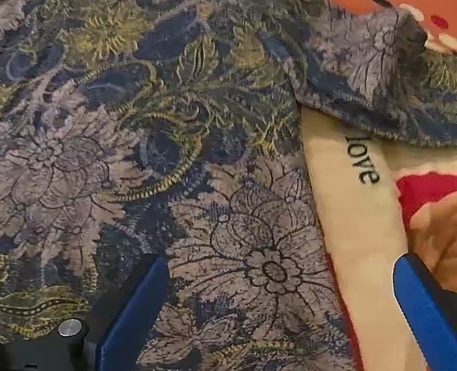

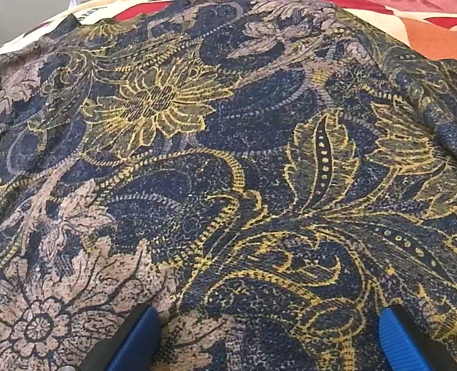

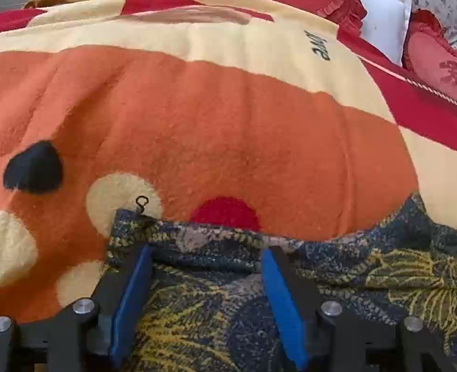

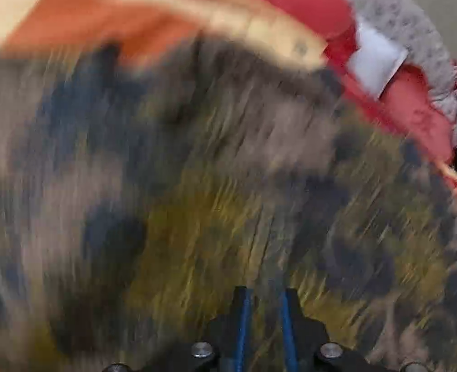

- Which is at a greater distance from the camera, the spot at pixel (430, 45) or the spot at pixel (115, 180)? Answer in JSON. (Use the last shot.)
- {"estimate": "spot at pixel (430, 45)"}
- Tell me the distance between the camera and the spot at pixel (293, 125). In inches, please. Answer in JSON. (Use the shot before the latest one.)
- {"estimate_in": 6}
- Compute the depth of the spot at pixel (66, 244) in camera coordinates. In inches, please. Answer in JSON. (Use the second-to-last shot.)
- {"estimate_in": 4}
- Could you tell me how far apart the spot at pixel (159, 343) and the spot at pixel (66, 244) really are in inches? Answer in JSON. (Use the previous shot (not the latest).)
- {"estimate_in": 2}
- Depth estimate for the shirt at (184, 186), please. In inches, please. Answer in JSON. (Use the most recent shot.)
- {"estimate_in": 5}
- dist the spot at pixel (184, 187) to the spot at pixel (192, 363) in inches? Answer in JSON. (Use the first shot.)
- {"estimate_in": 4}
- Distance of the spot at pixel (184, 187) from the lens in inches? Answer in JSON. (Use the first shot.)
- {"estimate_in": 9}
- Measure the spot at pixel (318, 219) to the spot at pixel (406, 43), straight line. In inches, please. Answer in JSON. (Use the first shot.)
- {"estimate_in": 8}
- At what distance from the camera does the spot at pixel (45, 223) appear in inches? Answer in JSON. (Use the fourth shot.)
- {"estimate_in": 3}
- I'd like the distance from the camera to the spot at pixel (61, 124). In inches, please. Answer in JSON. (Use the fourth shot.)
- {"estimate_in": 4}
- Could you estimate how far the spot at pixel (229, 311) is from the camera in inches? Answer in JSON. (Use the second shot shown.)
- {"estimate_in": 4}
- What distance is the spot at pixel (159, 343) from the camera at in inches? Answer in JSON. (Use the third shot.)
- {"estimate_in": 3}
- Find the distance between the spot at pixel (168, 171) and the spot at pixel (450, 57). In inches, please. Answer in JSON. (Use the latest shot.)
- {"estimate_in": 47}
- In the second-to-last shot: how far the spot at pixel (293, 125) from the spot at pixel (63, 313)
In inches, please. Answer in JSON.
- {"estimate_in": 5}
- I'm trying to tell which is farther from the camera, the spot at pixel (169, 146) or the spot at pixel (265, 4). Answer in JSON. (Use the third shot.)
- {"estimate": "spot at pixel (265, 4)"}
